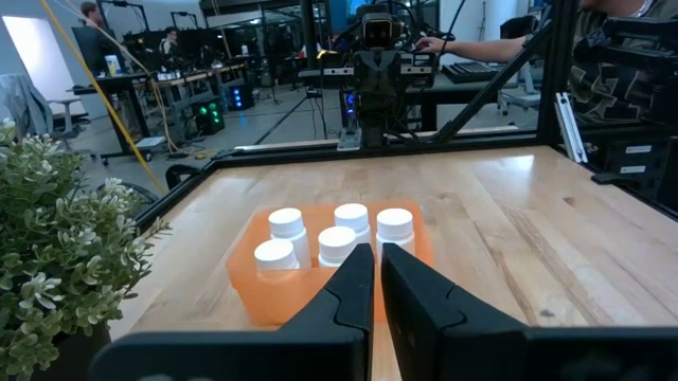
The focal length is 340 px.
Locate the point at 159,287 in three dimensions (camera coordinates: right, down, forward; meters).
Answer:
(-0.215, 0.110, 0.401)

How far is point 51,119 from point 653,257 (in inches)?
185.66

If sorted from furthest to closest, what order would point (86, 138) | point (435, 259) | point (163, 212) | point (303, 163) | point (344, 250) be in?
1. point (86, 138)
2. point (303, 163)
3. point (163, 212)
4. point (435, 259)
5. point (344, 250)

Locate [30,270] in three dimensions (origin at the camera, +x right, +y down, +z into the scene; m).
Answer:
(-0.172, 0.042, 0.187)

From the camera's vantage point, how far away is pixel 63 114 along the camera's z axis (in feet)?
12.44

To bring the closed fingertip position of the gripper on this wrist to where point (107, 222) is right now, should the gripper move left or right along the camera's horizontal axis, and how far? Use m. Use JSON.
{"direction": "left", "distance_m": 0.169}

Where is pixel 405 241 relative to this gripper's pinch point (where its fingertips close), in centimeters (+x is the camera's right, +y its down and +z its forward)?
(5.4, 3.0, 24.0)

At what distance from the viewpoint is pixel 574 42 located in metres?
0.69

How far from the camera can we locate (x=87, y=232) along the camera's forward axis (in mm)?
210

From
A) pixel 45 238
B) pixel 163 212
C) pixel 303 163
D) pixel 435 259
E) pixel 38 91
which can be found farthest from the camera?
pixel 38 91

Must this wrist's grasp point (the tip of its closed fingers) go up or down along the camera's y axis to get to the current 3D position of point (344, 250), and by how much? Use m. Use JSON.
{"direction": "down", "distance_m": 0.032}

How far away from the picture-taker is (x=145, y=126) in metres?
3.59

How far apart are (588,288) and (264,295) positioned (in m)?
0.30

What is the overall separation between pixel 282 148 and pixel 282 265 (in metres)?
0.54

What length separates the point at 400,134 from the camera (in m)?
0.76

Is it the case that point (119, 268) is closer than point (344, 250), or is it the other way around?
point (119, 268)

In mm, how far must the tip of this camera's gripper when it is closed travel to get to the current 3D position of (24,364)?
188

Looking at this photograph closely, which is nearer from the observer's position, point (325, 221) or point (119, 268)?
point (119, 268)

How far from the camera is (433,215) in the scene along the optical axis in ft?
1.59

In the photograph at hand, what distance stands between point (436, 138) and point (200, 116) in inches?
141.96

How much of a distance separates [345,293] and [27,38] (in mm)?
5082

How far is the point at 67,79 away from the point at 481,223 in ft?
16.38

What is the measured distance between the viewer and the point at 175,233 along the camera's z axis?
51.9 cm

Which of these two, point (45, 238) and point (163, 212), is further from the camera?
point (163, 212)

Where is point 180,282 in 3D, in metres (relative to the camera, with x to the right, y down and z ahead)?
(-0.192, 0.105, 0.407)

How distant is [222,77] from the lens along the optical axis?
414.6cm

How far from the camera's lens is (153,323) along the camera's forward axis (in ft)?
1.14
